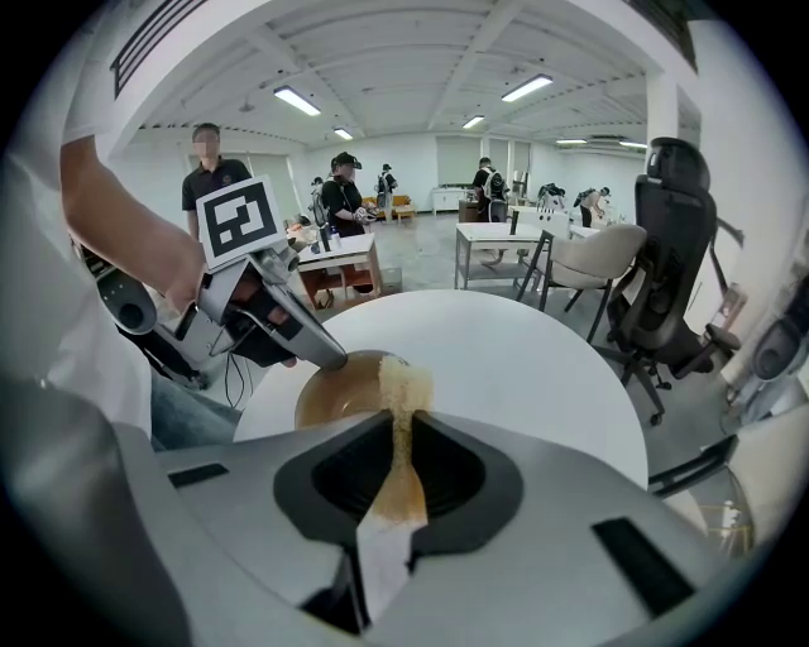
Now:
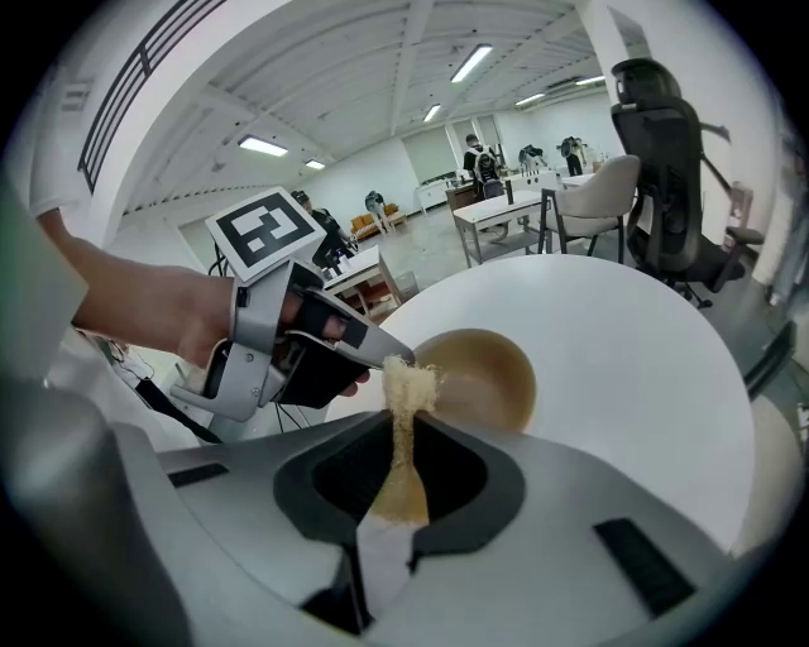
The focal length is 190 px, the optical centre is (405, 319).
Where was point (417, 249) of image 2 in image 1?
[415, 247]
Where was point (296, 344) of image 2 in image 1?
[246, 320]
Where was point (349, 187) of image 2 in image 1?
[370, 166]
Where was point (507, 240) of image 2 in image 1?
[499, 267]
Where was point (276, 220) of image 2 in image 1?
[248, 214]
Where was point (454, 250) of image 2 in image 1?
[448, 260]
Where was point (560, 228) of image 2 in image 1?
[547, 272]
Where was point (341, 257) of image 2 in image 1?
[334, 234]
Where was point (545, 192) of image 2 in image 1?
[544, 234]
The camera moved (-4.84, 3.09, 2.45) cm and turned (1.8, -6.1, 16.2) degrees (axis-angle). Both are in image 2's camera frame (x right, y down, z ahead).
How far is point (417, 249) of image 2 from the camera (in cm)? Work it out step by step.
In image 1: (415, 247)
Lens distortion: small
Corrected for the turn = (415, 247) rotated by (-1.8, 6.1, -16.2) degrees = (415, 251)
Parallax in x = 415 - 417 = -2 px, too small to triangulate
Depth ≈ 332.7 cm
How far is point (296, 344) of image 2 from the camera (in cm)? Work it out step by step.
In image 1: (246, 320)
Lens distortion: too large to triangulate
Depth ≈ 16.4 cm
